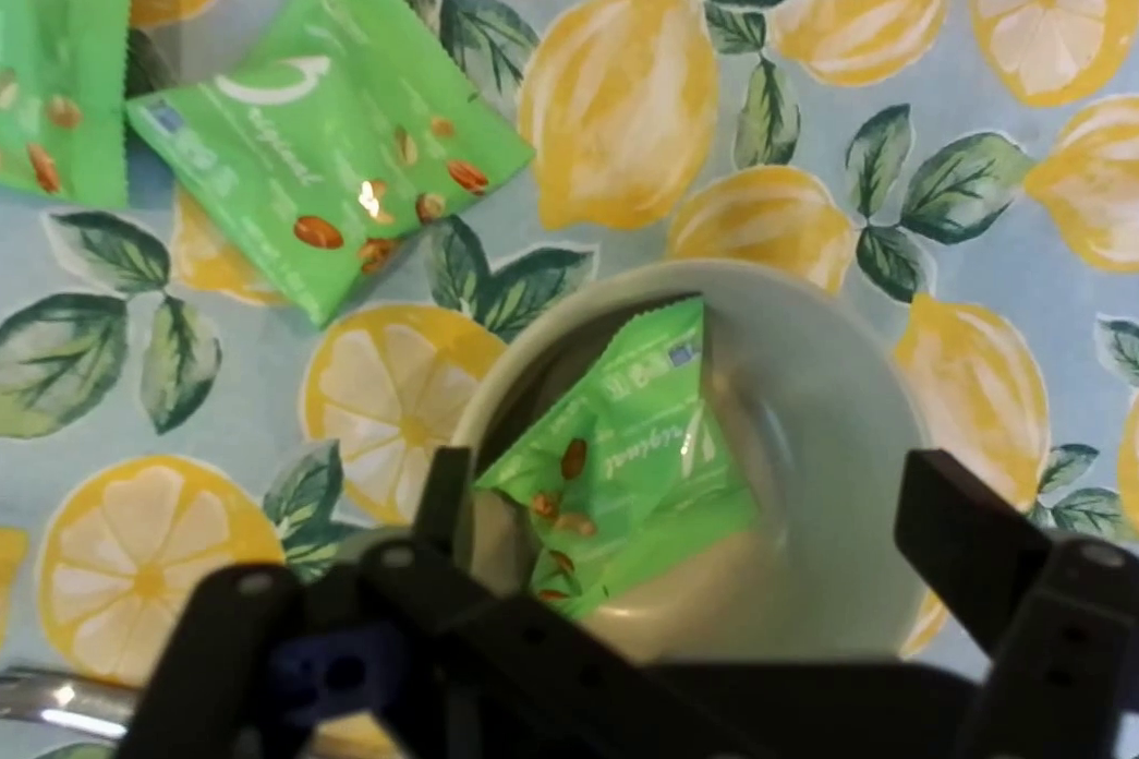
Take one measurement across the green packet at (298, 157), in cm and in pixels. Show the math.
Actual size ≈ 9.0 cm
Edges: (218, 225), (437, 41)
Size in the image = sqrt((437 - 218)^2 + (225 - 41)^2) = 286 px
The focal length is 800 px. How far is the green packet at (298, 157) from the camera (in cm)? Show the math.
Distance = focal length * actual size / size in the image = 800 * 9.0 / 286 = 25.2 cm
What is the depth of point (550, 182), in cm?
26.9
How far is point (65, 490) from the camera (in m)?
0.250
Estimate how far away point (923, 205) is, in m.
0.295
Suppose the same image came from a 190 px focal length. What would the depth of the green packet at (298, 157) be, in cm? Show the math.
Distance = focal length * actual size / size in the image = 190 * 9.0 / 286 = 6.0 cm
